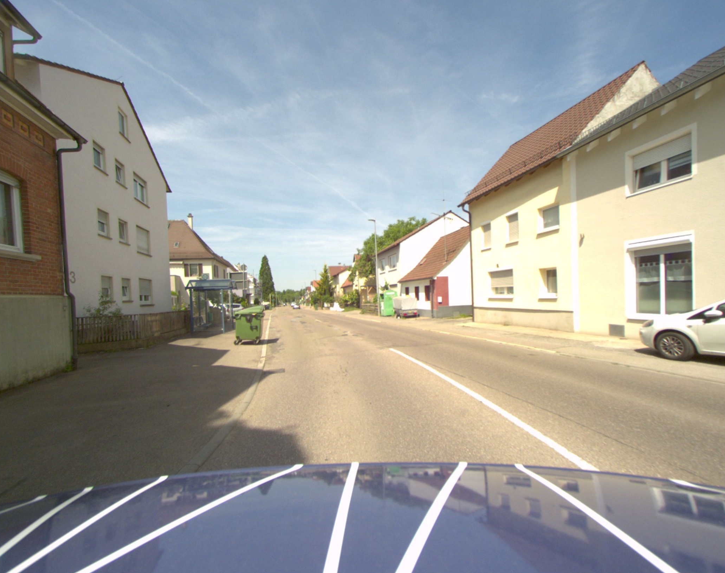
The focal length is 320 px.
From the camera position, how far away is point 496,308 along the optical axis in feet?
50.2

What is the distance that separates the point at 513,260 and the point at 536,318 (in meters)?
2.70

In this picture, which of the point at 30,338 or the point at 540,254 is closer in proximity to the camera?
the point at 30,338

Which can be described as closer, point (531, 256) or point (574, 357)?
point (574, 357)

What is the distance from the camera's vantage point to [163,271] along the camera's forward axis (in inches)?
741

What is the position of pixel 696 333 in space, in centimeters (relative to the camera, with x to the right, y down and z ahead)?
(652, 93, 634)

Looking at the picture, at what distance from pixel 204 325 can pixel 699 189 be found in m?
19.6

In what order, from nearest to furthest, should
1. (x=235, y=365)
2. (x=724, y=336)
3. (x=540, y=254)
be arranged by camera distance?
(x=724, y=336) < (x=235, y=365) < (x=540, y=254)

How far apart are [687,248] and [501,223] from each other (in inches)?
278

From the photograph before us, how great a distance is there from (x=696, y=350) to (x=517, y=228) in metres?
8.54

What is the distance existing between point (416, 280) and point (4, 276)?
68.7 ft

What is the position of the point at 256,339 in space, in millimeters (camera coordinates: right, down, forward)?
(-4054, 2054, 11938)

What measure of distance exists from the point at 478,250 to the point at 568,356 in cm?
924

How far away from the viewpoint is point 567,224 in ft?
37.6

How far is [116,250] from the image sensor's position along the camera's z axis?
13.7 metres

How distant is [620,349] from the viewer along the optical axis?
8.60m

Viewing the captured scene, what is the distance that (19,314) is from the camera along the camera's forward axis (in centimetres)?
591

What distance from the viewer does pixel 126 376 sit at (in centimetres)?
734

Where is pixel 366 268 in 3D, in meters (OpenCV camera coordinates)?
(0.41, -2.14, 39.37)

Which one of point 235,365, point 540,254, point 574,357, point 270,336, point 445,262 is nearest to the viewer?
point 574,357

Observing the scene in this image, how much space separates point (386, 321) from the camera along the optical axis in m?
22.3

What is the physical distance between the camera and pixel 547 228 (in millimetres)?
12789

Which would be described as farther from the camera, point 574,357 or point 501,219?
point 501,219
